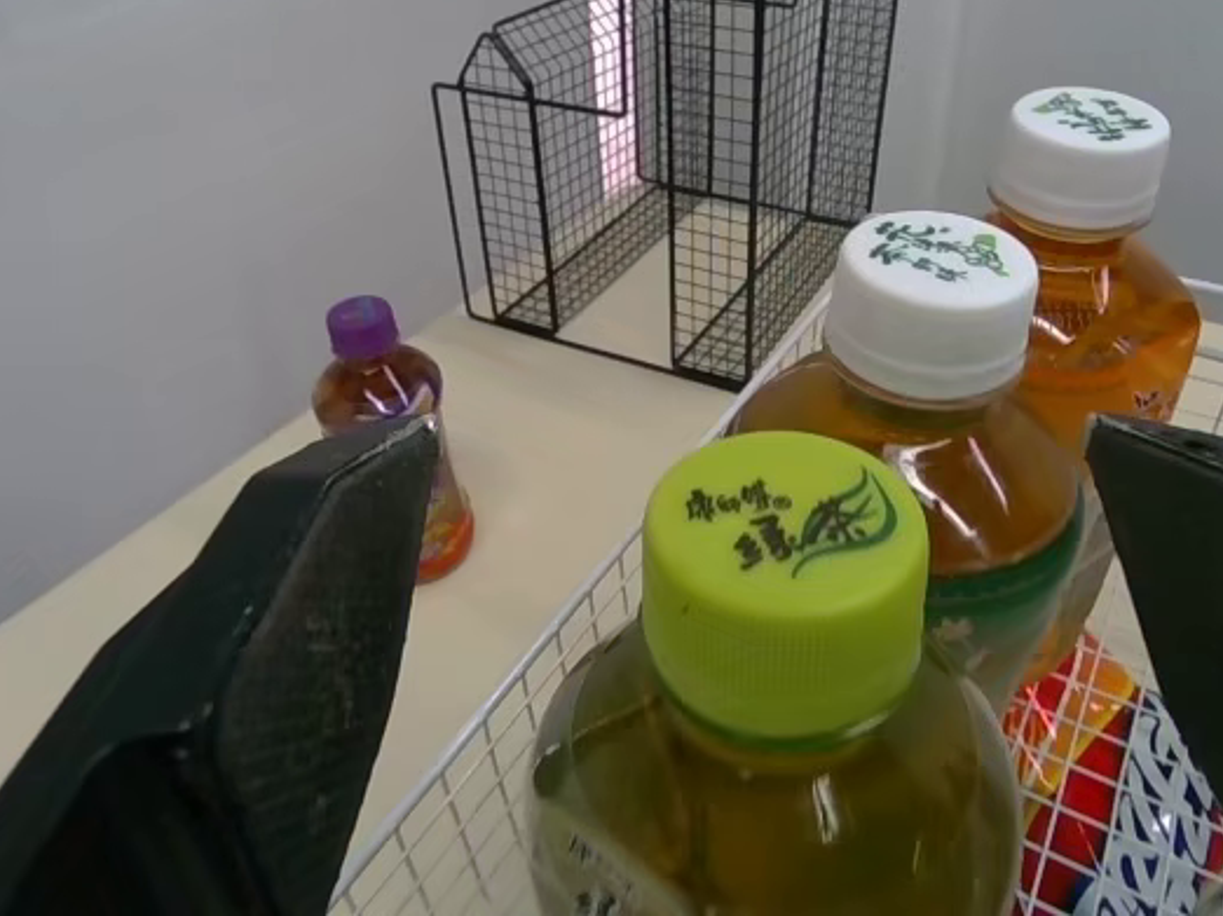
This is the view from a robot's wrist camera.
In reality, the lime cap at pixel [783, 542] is 1.1 inches wide.
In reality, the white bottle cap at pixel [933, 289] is 1.2 inches wide.
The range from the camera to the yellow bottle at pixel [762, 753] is 3.5 inches.
